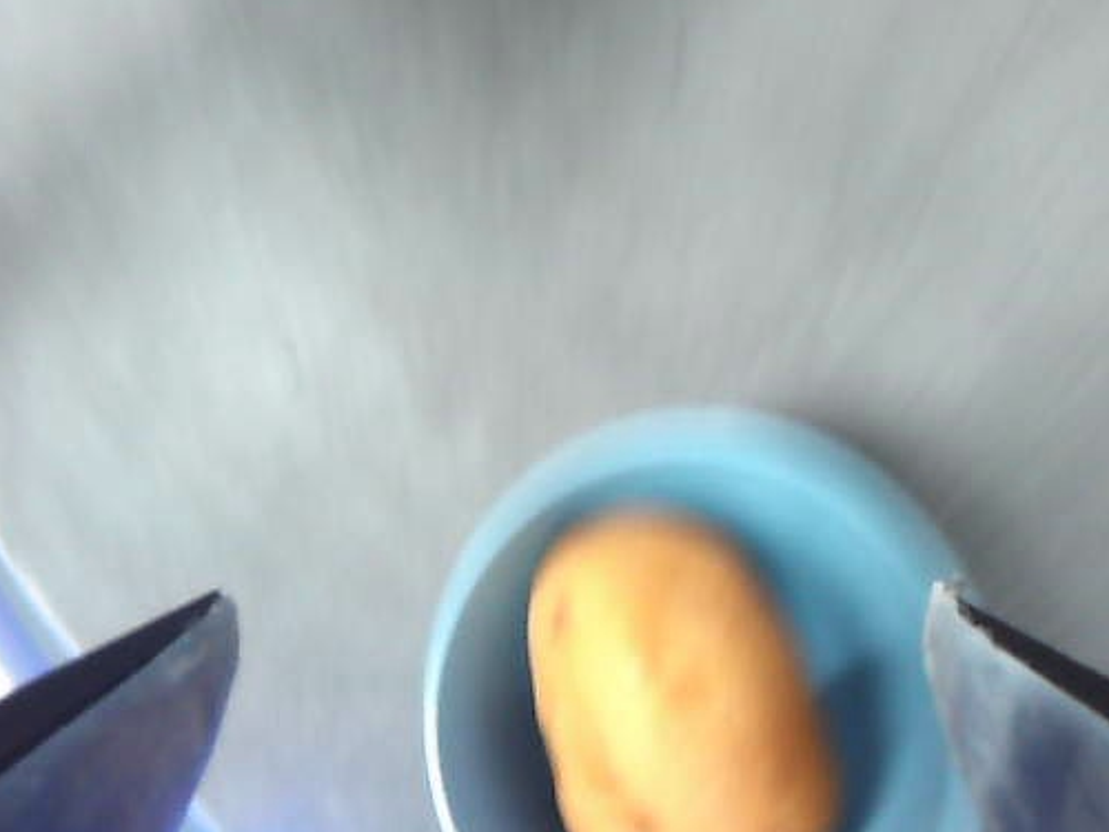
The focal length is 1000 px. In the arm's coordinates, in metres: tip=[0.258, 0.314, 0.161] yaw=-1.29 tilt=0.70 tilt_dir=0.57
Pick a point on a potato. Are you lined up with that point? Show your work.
Potato: at (679, 726)
Spot straight below the gripper: (687, 657)
Gap right in the image ≈ -0.003 m
Gap up in the image ≈ -0.014 m
Image right, in the arm's axes = (cos(yaw), sin(yaw)) = (cos(-1.29), sin(-1.29)) = (0.277, -0.961)
Image up, in the arm's axes = (-sin(yaw), cos(yaw)) = (0.961, 0.277)
Move = gap right · image right + gap up · image up = -0.003 · (0.277, -0.961) + (-0.014) · (0.961, 0.277) = (-0.014, -0.001) m
New position = tip + move = (0.258, 0.314) + (-0.014, -0.001) = (0.244, 0.313) m
Distance to move = √((-0.014)² + (-0.001)²) = 0.014 m
Lined up (within 0.02 m)? 0.014 < 0.02, so yes
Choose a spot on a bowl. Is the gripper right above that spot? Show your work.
Bowl: at (484, 626)
Spot straight below the gripper: (687, 657)
Gap right in the image ≈ -0.050 m
Gap up in the image ≈ 0.008 m
Image right, in the arm's axes = (cos(yaw), sin(yaw)) = (cos(-1.29), sin(-1.29)) = (0.277, -0.961)
Image up, in the arm's axes = (-sin(yaw), cos(yaw)) = (0.961, 0.277)
Move = gap right · image right + gap up · image up = -0.050 · (0.277, -0.961) + 0.008 · (0.961, 0.277) = (-0.006, 0.050) m
New position = tip + move = (0.258, 0.314) + (-0.006, 0.050) = (0.252, 0.364) m
Distance to move = √((-0.006)² + 0.050²) = 0.050 m
Lined up (within 0.02 m)? 0.050 ≥ 0.02, so no
